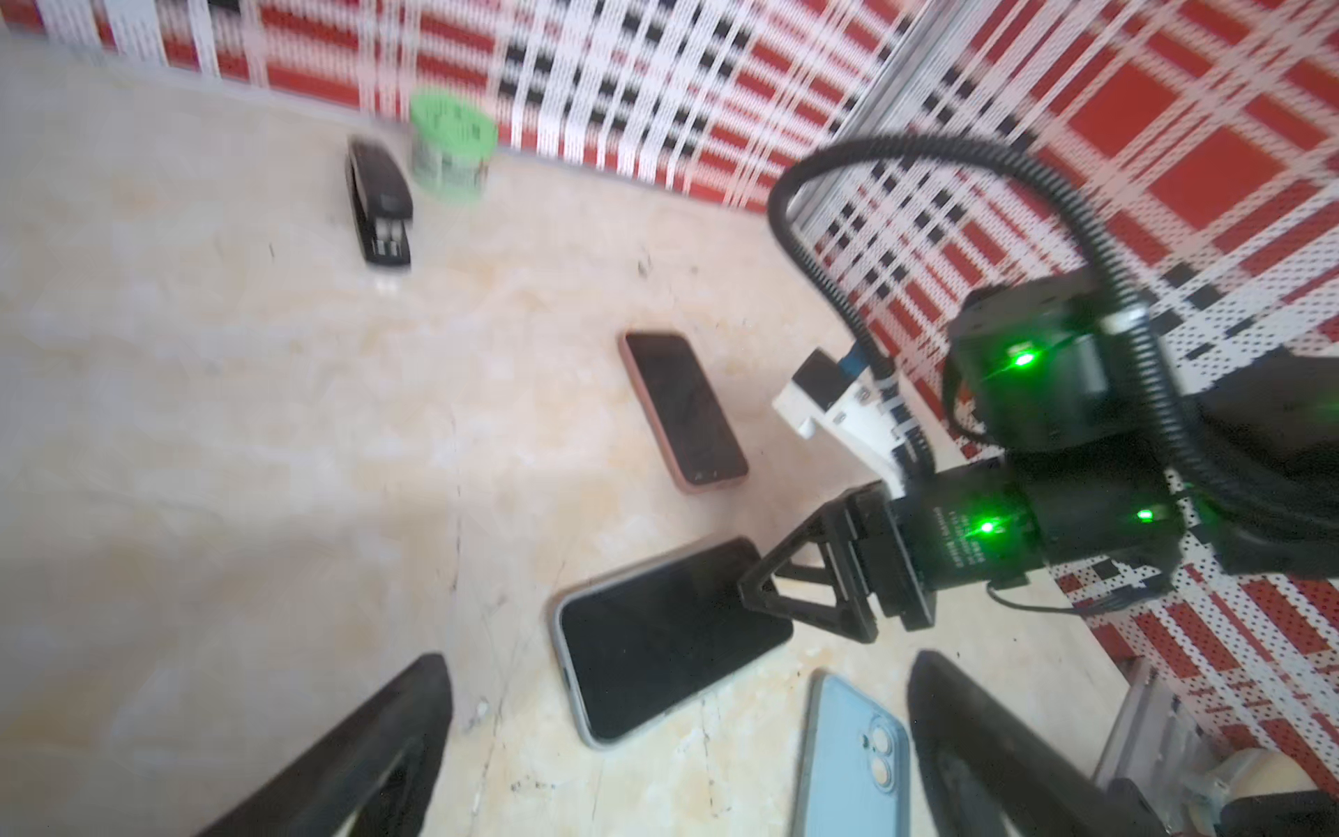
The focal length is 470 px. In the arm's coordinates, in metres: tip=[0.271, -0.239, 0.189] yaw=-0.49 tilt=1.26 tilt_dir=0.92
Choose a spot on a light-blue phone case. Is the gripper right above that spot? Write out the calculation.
Light-blue phone case: at (853, 800)
Spot straight below the gripper: (502, 805)
Error right in the picture ≈ 0.206 m
Error up in the picture ≈ 0.009 m
Picture right, in the arm's axes = (cos(yaw), sin(yaw)) = (cos(-0.49), sin(-0.49)) = (0.882, -0.471)
Picture up, in the arm's axes = (-sin(yaw), cos(yaw)) = (0.471, 0.882)
Move = error right × picture right + error up × picture up = 0.206 × (0.882, -0.471) + 0.009 × (0.471, 0.882) = (0.186, -0.089) m
New position = tip + move = (0.271, -0.239) + (0.186, -0.089) = (0.457, -0.328) m
Length of the move = √(0.186² + (-0.089)²) = 0.206 m
Lined up (within 0.02 m)? 0.206 ≥ 0.02, so no
